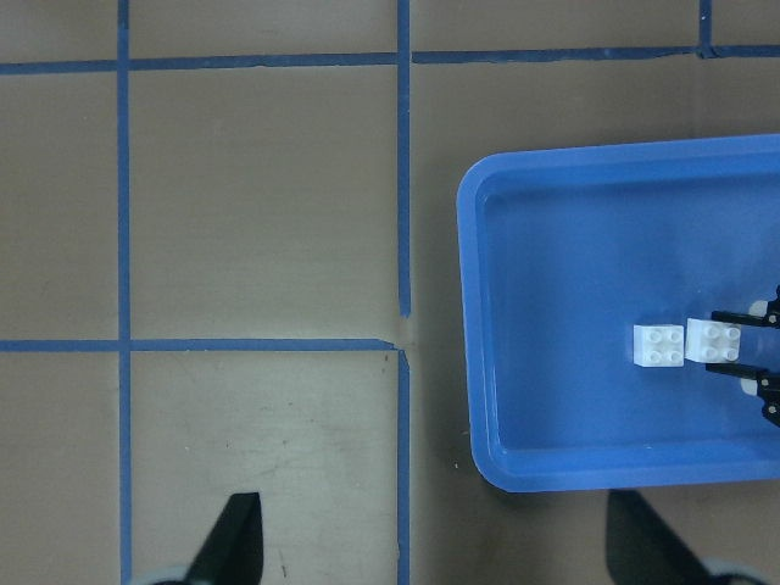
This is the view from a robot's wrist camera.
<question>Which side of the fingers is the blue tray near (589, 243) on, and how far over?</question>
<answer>For the blue tray near (589, 243): 0.149 m right.</answer>
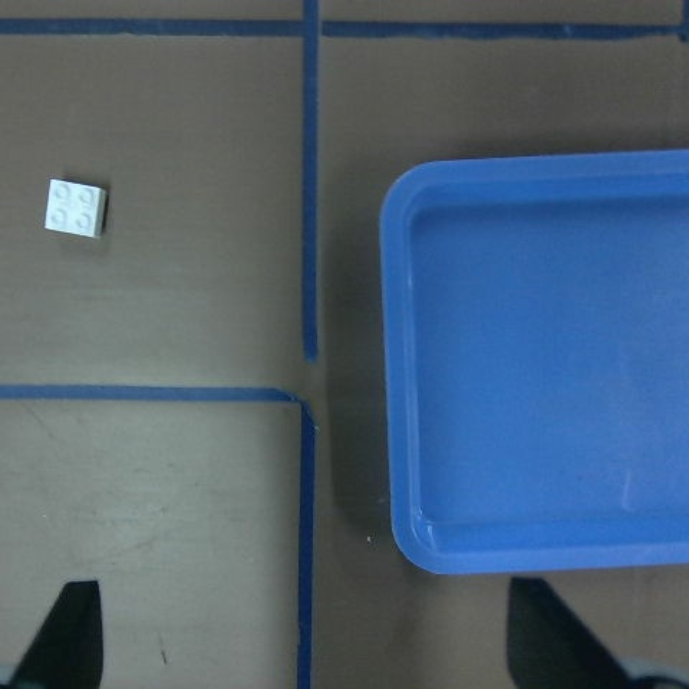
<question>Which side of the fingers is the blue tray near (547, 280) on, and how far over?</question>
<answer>For the blue tray near (547, 280): 0.183 m right.</answer>
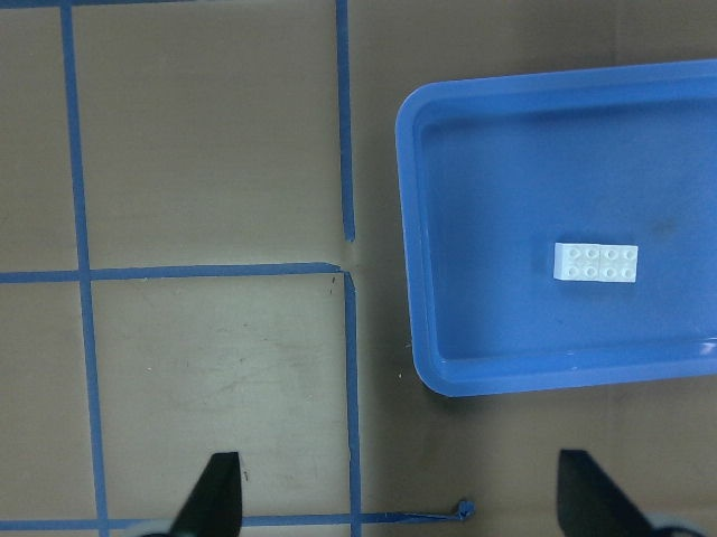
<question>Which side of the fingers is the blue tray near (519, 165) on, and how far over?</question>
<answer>For the blue tray near (519, 165): 0.128 m right.</answer>
